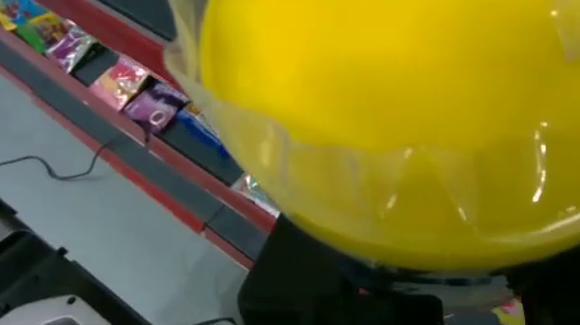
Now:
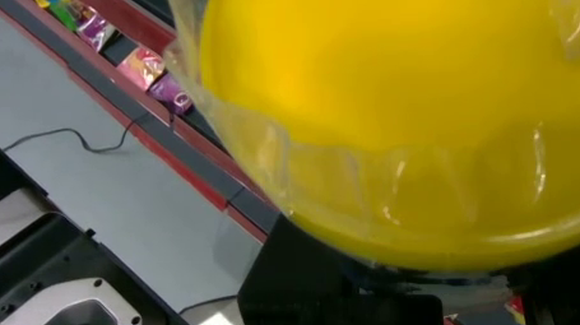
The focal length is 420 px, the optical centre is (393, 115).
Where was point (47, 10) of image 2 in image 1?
[14, 33]
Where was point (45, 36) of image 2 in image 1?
[8, 61]
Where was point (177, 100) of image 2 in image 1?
[153, 118]
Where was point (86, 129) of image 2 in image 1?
[51, 156]
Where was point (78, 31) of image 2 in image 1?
[47, 52]
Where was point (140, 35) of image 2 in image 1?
[125, 46]
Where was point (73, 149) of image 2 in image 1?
[39, 175]
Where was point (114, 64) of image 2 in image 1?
[85, 85]
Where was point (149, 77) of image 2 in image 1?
[123, 96]
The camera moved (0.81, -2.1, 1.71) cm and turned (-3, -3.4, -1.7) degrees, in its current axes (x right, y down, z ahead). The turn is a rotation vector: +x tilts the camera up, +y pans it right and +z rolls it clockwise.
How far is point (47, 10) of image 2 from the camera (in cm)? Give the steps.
Same point in image 1: (14, 33)
Lens distortion: small
Without the rotation = (14, 33) rotated by (3, 3.4, 1.7) degrees = (56, 4)
Disparity in x = 56 - 47 = 9 px, too small to triangulate
Depth by eye: about 102.2 cm
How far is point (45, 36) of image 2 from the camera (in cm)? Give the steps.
Same point in image 1: (8, 61)
Lens distortion: small
Without the rotation = (8, 61) rotated by (3, 3.4, 1.7) degrees = (51, 31)
Disparity in x = 51 - 45 = 6 px, too small to triangulate
Depth by eye: about 152.2 cm
